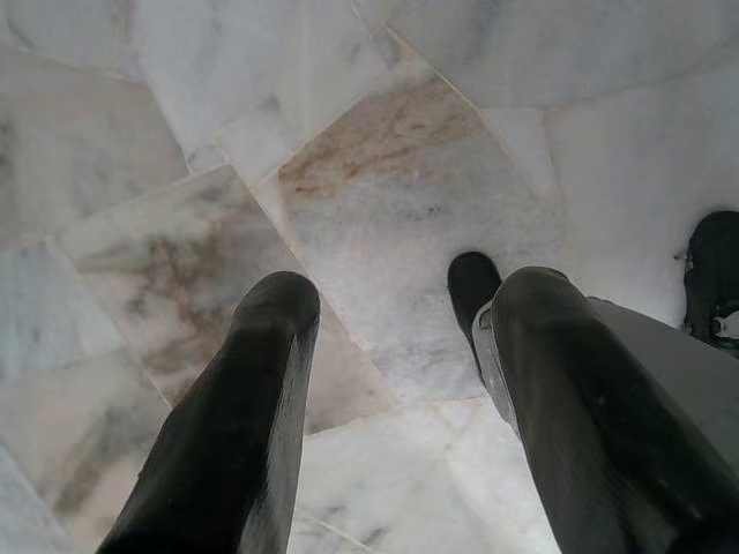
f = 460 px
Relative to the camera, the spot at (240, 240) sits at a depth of 67 cm.
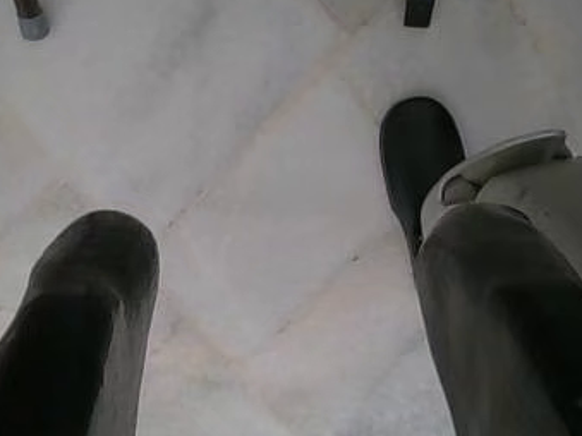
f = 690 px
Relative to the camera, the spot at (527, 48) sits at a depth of 60 cm.
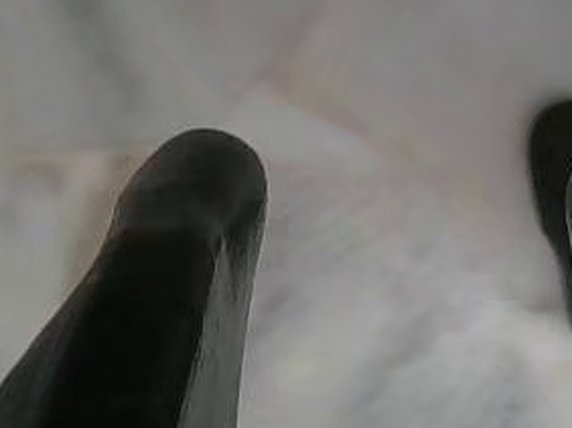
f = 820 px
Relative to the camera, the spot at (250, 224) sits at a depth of 10 cm.
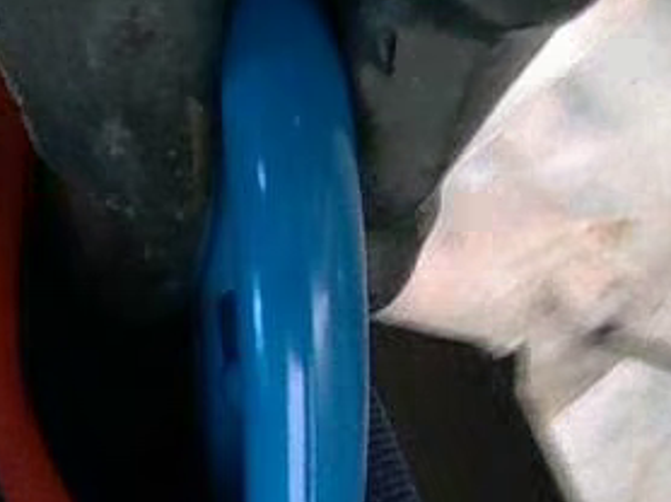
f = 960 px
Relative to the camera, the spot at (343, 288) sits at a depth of 6 cm.
